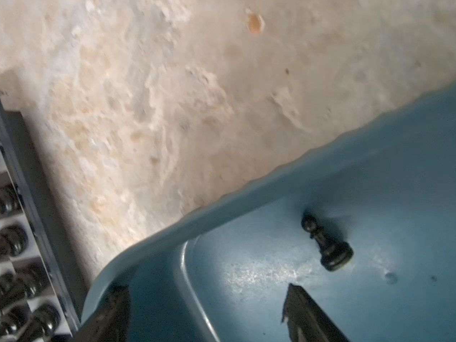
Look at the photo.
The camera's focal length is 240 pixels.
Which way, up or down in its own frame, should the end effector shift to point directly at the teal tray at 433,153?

up

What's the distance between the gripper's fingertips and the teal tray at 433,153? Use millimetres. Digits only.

112

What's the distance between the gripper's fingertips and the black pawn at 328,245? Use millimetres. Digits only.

66

